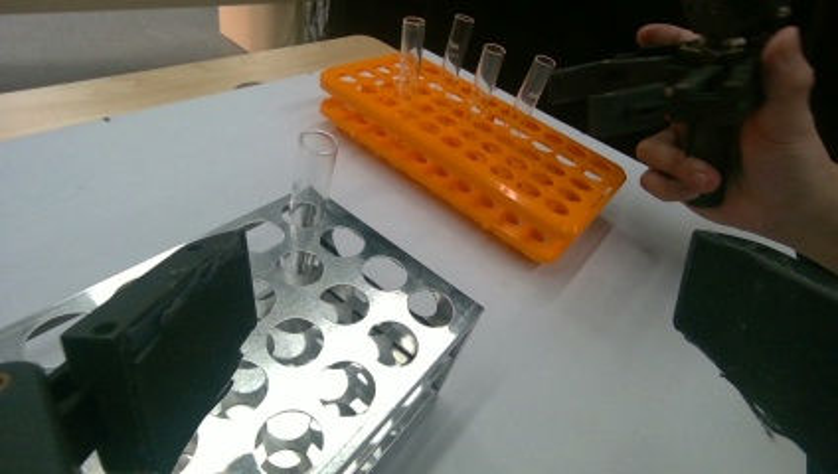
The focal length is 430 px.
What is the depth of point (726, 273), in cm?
7.8
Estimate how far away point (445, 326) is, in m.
0.164
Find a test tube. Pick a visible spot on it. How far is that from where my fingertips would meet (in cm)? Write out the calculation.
Where the fingertips would meet: pixel (457, 244), depth ≈ 11.2 cm
Test tube: pixel (315, 157), depth ≈ 16.0 cm
Ahead = object depth − fingertip depth = 16.0 − 11.2 = 4.8 cm
Right of the fingertips ≈ -4.8 cm
Down from the fingertips ≈ -3.2 cm
Total distance = √(ahead² + right² + down²) = √(4.8² + (-4.8)² + (-3.2)²) = 7.5 cm
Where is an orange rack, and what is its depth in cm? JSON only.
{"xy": [524, 182], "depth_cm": 30.2}
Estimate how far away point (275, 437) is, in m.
0.121
